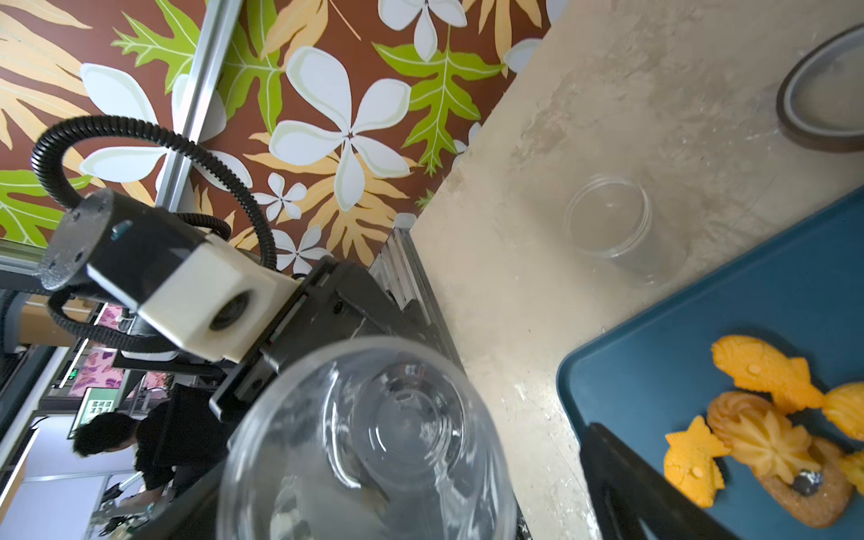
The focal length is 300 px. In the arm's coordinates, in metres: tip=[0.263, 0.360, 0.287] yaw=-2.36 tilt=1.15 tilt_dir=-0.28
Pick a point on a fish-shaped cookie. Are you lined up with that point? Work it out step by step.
Fish-shaped cookie: pixel (691, 471)
Where the gripper would land, going straight down: (665, 436)
Error right in the image ≈ 0.011 m
Error up in the image ≈ -0.022 m
Image right, in the arm's axes = (cos(yaw), sin(yaw)) = (cos(-2.36), sin(-2.36)) = (-0.710, -0.704)
Image up, in the arm's axes = (-sin(yaw), cos(yaw)) = (0.704, -0.710)
Move = error right × image right + error up × image up = 0.011 × (-0.710, -0.704) + (-0.022) × (0.704, -0.710) = (-0.023, 0.008) m
New position = tip + move = (0.263, 0.360) + (-0.023, 0.008) = (0.240, 0.368) m
Distance to move = √((-0.023)² + 0.008²) = 0.024 m
Lined up (within 0.02 m)? 0.024 ≥ 0.02, so no
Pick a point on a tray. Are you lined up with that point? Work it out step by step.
Tray: pixel (640, 379)
Where the gripper would land, going straight down: (665, 436)
Error right in the image ≈ -0.010 m
Error up in the image ≈ 0.045 m
Image right, in the arm's axes = (cos(yaw), sin(yaw)) = (cos(-2.36), sin(-2.36)) = (-0.710, -0.704)
Image up, in the arm's axes = (-sin(yaw), cos(yaw)) = (0.704, -0.710)
Move = error right × image right + error up × image up = -0.010 × (-0.710, -0.704) + 0.045 × (0.704, -0.710) = (0.039, -0.025) m
New position = tip + move = (0.263, 0.360) + (0.039, -0.025) = (0.302, 0.335) m
Distance to move = √(0.039² + (-0.025)²) = 0.046 m
Lined up (within 0.02 m)? 0.046 ≥ 0.02, so no
